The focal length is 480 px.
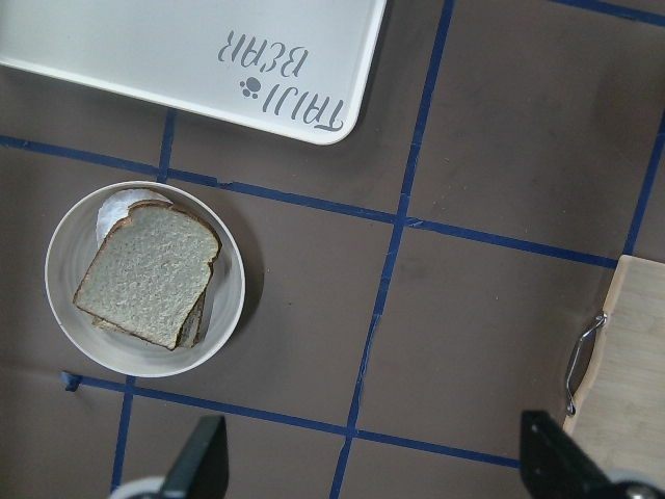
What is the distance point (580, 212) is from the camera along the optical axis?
488mm

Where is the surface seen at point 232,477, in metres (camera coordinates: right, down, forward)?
(-0.119, 0.260, 0.538)

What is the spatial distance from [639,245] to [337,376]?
34.2 cm

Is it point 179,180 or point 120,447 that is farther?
point 120,447

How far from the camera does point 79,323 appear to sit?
495 millimetres

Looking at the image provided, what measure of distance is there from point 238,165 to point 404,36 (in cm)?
20.5

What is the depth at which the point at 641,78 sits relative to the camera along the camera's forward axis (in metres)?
0.467

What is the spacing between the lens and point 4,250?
50.1 centimetres

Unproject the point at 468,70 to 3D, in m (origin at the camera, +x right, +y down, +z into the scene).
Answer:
(0.126, -0.171, 0.467)

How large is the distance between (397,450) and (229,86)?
1.391ft

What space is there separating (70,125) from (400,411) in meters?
0.453

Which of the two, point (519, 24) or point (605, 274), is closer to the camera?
point (519, 24)

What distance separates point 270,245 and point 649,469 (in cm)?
47.3

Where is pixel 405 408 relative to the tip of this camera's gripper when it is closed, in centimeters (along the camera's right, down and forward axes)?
(6.2, 11.6, 36.4)

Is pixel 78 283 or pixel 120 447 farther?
pixel 120 447

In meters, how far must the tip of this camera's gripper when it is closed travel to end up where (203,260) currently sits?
0.338

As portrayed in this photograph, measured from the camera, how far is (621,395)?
0.504m

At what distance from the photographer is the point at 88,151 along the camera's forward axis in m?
0.483

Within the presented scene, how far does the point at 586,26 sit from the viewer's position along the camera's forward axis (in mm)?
460

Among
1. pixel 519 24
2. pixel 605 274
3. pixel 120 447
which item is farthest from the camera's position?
pixel 120 447

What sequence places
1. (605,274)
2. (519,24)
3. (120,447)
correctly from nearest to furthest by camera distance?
1. (519,24)
2. (605,274)
3. (120,447)

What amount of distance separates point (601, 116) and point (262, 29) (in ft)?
1.123

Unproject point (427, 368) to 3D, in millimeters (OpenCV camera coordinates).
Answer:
(96, 131, 516)

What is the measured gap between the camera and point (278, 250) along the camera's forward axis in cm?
49.7

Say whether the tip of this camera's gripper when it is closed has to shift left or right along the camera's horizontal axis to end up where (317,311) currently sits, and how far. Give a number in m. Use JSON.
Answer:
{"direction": "left", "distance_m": 0.033}

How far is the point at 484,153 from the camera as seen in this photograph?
0.480 m

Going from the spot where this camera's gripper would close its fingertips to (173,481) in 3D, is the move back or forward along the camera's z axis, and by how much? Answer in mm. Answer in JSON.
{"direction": "back", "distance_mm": 50}
